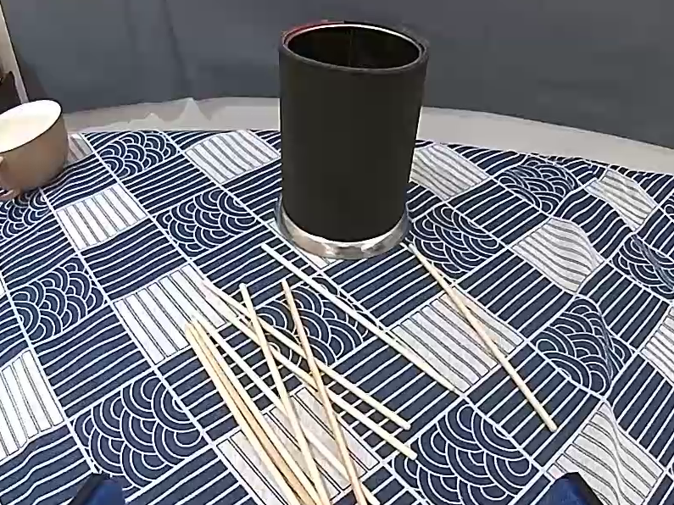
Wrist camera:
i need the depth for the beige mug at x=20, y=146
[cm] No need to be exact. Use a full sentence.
The distance between the lens and the beige mug at x=20, y=146 is 42 cm.
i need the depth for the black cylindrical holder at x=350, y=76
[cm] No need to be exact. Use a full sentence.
The distance between the lens and the black cylindrical holder at x=350, y=76 is 30 cm.
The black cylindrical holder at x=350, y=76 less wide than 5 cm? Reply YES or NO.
NO
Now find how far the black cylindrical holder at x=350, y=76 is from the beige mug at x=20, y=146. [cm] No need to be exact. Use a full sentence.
Going straight from the beige mug at x=20, y=146 to the black cylindrical holder at x=350, y=76 covers 34 cm.
